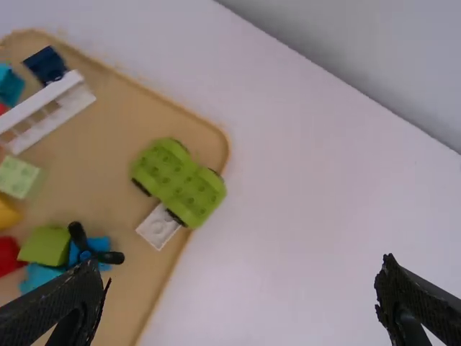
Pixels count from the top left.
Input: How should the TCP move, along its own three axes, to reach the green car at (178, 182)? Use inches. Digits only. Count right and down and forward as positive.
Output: (-2.3, 2.3, 7.2)
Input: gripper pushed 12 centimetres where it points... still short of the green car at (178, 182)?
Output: yes
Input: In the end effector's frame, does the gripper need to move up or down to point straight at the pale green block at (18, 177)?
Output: down
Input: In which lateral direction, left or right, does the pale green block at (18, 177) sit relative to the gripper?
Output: left
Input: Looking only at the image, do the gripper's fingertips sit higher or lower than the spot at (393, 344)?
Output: higher
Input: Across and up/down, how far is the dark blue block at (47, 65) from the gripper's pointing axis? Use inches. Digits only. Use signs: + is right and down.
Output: (-7.3, -2.0)
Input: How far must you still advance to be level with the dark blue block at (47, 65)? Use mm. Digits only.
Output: 223
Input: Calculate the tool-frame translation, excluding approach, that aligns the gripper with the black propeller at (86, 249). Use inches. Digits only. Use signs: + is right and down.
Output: (-5.5, 4.0)
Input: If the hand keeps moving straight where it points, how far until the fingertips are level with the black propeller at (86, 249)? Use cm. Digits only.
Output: 13.3
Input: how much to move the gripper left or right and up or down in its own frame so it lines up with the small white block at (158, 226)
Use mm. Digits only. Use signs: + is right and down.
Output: (-82, 103)
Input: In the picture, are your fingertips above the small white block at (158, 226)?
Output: no
